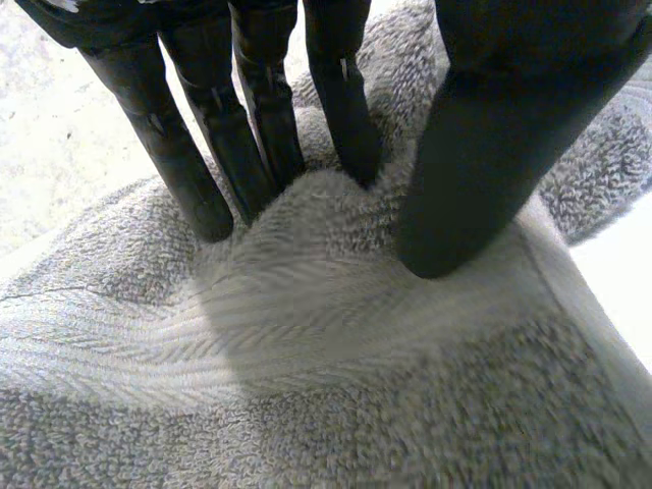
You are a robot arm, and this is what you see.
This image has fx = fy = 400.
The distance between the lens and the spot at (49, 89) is 21.0 in.
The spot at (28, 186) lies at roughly 22.0 in from the camera.
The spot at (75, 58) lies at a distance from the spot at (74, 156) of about 5.2 in.
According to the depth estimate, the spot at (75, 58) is 21.1 in from the camera.
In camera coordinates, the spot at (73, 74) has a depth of 21.2 in.
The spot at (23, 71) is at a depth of 20.4 in.
